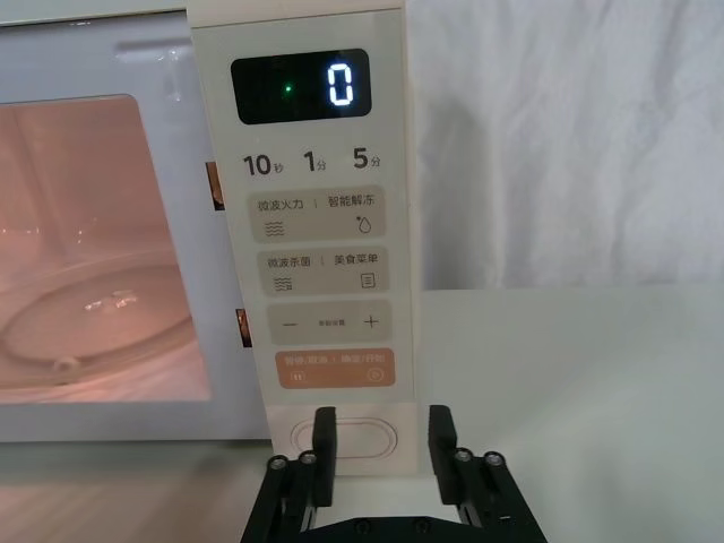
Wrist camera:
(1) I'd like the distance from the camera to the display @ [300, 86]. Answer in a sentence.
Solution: Relative to the camera, the display @ [300, 86] sits at a depth of 16.9 cm.
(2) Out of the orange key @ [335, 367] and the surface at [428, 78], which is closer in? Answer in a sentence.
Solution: For the orange key @ [335, 367] versus the surface at [428, 78], closer to the camera is the orange key @ [335, 367].
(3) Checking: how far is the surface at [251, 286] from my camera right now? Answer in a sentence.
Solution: Along the camera's viewing axis, the surface at [251, 286] is 20.6 cm out.
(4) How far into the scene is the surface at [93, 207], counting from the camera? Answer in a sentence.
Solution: Seen from the camera, the surface at [93, 207] lies at a depth of 50.1 cm.
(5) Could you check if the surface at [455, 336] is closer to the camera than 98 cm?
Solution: yes
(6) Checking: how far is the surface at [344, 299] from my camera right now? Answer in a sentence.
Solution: The surface at [344, 299] is at a depth of 20.6 cm.
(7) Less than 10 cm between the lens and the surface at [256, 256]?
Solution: no
